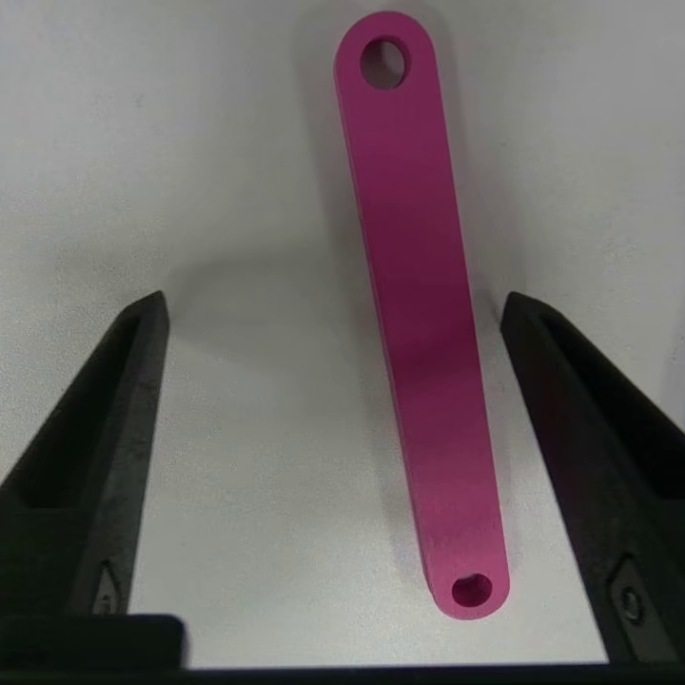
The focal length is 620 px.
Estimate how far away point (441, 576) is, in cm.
13.4
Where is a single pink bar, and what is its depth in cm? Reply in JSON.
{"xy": [421, 314], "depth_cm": 11.9}
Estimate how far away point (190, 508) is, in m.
0.14
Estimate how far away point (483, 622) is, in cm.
14.8
